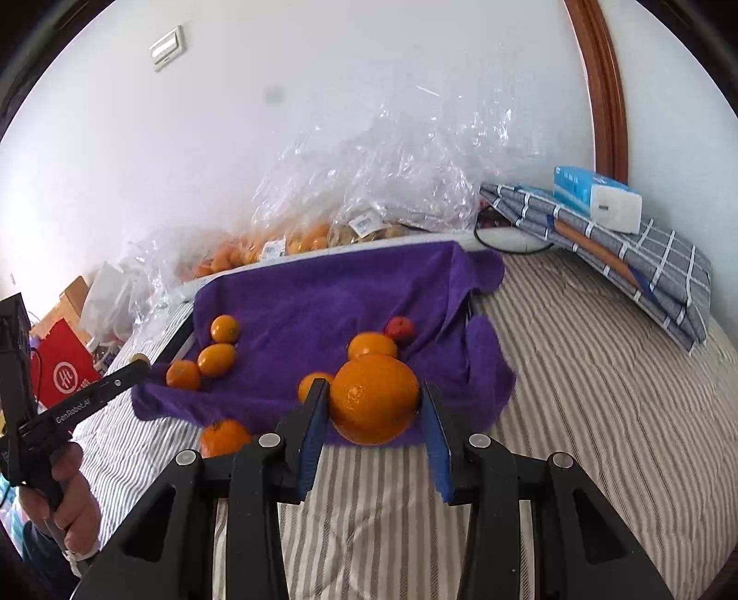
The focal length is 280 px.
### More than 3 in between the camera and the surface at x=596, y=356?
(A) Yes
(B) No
A

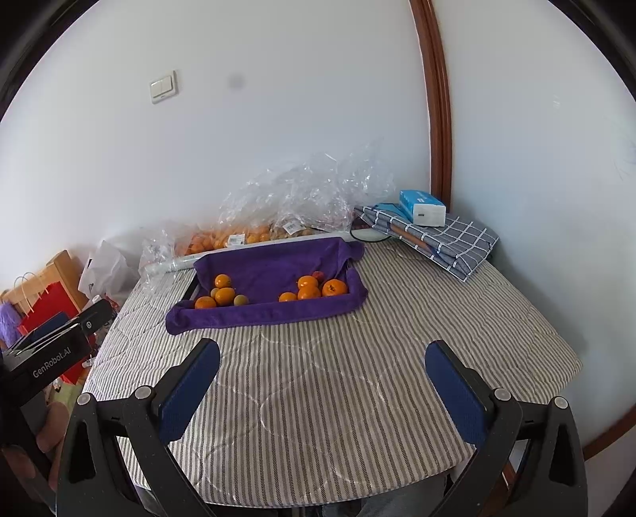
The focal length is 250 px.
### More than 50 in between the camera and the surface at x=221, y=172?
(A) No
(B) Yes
A

